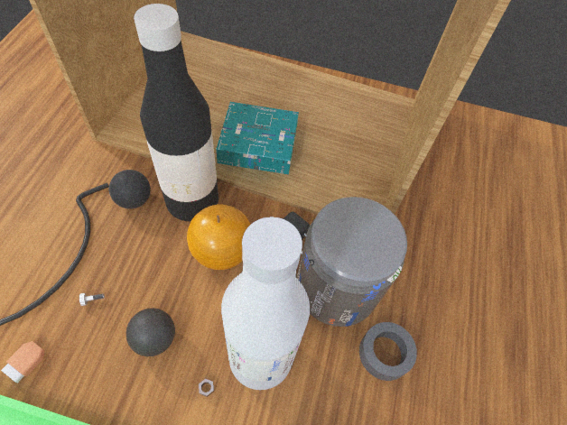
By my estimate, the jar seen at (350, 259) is 13.7 inches from the camera.
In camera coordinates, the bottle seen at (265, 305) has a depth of 9.9 inches.
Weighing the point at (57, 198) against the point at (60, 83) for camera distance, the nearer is the point at (57, 198).
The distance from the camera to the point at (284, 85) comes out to 23.7 inches.
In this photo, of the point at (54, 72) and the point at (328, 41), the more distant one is the point at (328, 41).
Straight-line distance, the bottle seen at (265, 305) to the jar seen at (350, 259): 4.6 inches.
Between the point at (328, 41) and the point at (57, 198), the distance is 64.0 inches.
